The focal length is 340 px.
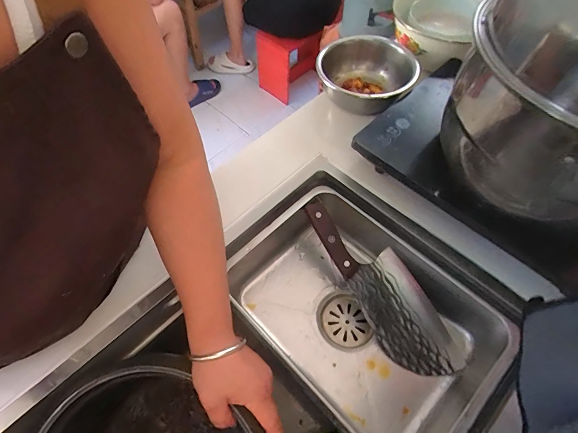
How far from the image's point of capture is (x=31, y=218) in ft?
0.748

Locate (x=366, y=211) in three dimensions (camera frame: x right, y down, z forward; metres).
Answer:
(0.116, -0.007, 0.521)

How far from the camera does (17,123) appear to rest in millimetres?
198

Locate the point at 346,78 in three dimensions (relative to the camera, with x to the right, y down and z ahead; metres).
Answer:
(0.108, -0.264, 0.650)

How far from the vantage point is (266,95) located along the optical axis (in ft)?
5.931

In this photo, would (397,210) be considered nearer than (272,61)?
Yes

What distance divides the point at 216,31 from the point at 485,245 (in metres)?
1.793

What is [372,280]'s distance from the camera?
19.81 inches

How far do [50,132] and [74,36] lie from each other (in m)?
0.064

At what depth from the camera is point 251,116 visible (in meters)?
1.760

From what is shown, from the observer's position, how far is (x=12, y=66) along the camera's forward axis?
0.186 m

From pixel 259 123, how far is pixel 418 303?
4.617 ft

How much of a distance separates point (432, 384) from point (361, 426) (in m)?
0.113

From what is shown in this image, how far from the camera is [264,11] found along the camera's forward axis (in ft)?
5.093

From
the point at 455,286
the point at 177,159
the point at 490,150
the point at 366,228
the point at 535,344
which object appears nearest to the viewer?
the point at 535,344

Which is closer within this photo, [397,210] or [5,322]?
[5,322]

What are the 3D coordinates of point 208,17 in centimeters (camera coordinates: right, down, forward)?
(-42.3, -104.5, 173.8)

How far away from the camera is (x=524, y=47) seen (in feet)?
1.240

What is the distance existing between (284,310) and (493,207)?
1.033 ft

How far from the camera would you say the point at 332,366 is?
476 millimetres

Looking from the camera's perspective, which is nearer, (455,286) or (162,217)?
(162,217)

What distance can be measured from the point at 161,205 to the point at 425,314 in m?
0.391

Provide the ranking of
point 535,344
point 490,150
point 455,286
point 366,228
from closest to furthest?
point 535,344 < point 490,150 < point 455,286 < point 366,228
